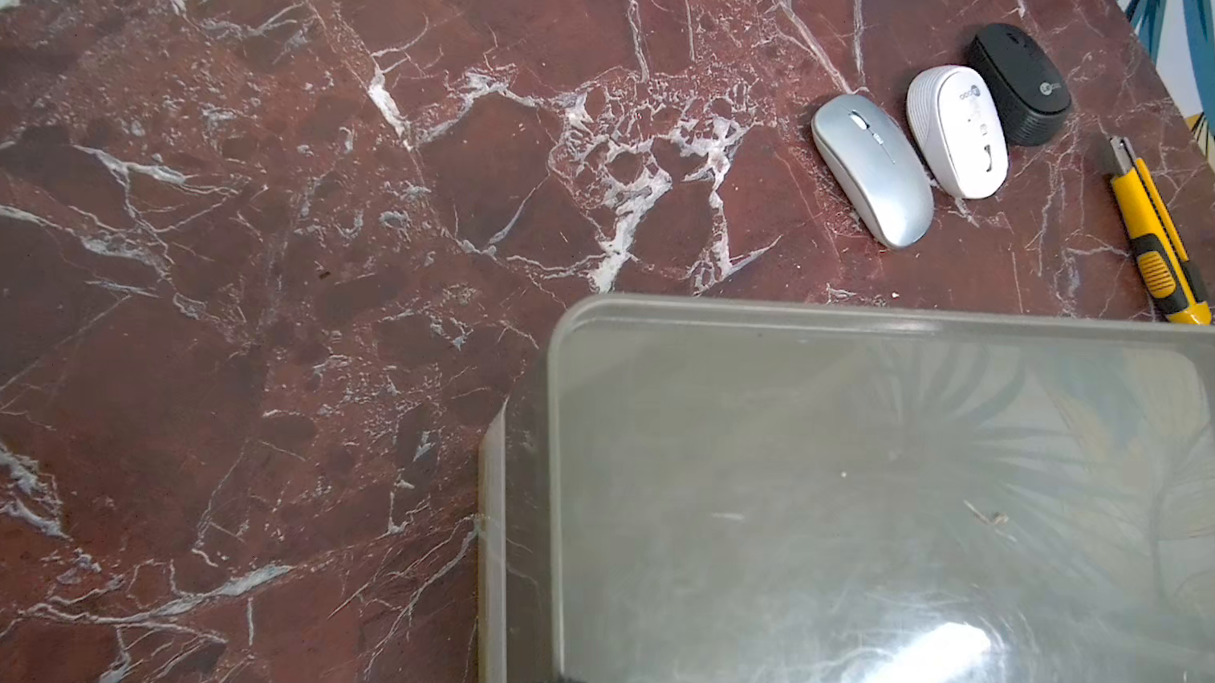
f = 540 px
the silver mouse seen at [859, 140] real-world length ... 0.110 m.
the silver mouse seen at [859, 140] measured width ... 0.057 m.
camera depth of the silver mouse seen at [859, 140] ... 0.375 m.
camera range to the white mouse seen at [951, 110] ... 0.390 m.
